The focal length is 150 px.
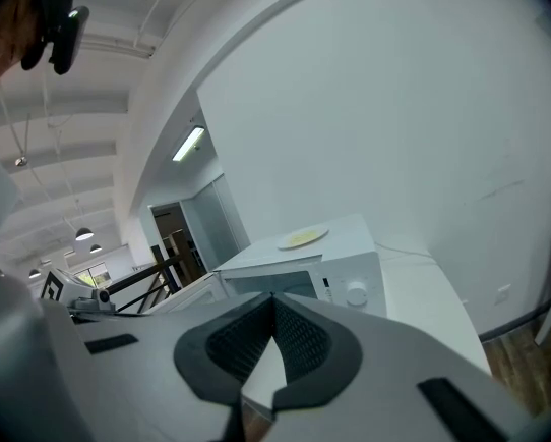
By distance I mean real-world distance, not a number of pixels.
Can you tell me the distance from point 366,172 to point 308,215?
302 millimetres

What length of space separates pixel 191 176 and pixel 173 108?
11.528ft

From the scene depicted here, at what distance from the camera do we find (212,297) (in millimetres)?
414

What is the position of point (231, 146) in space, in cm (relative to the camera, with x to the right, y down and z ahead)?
(-24.9, -42.1, 79.6)

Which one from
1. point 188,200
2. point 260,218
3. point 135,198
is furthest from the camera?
point 188,200

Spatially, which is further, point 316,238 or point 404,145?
point 404,145

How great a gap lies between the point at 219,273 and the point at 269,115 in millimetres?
701

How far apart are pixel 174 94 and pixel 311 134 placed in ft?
3.902

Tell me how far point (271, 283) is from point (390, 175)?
65.1cm

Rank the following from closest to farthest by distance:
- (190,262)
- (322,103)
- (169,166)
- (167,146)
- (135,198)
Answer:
(322,103) < (167,146) < (190,262) < (135,198) < (169,166)

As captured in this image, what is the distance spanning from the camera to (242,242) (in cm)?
388.6

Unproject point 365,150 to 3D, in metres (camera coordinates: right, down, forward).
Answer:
(0.339, -0.265, 0.499)

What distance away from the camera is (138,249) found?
369.5cm

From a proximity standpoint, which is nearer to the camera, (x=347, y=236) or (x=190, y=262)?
(x=347, y=236)

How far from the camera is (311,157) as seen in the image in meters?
0.607

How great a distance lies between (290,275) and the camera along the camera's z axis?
670 mm

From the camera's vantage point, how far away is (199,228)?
14.697 feet

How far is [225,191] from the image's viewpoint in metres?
3.676

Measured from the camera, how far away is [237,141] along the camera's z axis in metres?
0.766

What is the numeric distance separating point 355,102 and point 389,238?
551 mm

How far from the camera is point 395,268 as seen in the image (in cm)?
47.1

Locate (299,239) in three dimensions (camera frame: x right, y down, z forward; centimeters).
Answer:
(6.4, 5.0, 40.6)

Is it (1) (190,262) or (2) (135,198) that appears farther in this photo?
(2) (135,198)
